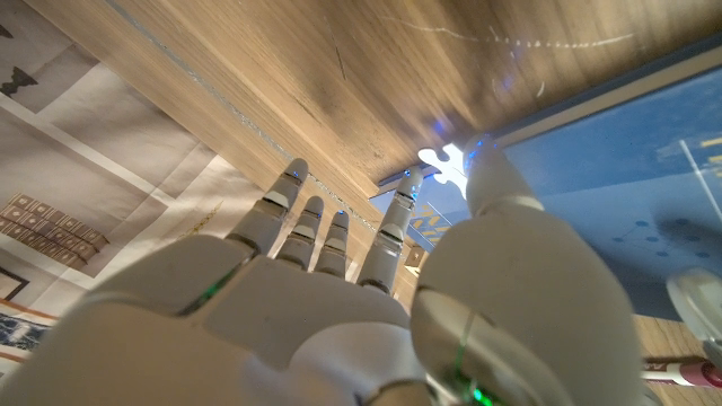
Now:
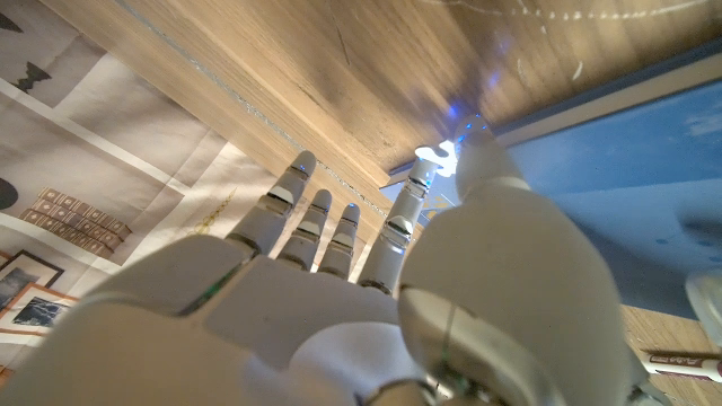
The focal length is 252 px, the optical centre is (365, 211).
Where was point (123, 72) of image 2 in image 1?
[114, 82]
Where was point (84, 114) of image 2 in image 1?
[68, 121]
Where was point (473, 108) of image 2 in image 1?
[455, 122]
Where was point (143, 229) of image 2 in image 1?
[122, 240]
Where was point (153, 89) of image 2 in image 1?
[144, 100]
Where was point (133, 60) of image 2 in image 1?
[127, 70]
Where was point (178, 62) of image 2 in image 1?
[175, 74]
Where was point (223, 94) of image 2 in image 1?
[219, 106]
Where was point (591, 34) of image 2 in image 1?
[549, 59]
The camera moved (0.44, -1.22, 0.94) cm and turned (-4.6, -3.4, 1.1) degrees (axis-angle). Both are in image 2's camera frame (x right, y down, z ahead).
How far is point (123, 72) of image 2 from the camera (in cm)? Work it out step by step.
In image 1: (114, 82)
Lens distortion: small, but non-square pixels can throw off triangulation
Depth by eye ≈ 44.4 cm
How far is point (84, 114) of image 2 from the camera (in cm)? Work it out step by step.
In image 1: (68, 121)
Lens distortion: small
Corrected for the turn = (68, 121) rotated by (4.6, 3.4, -1.1) degrees = (92, 110)
Parallax in x = 92 - 84 = 8 px, too small to triangulate
Depth by eye ≈ 42.2 cm
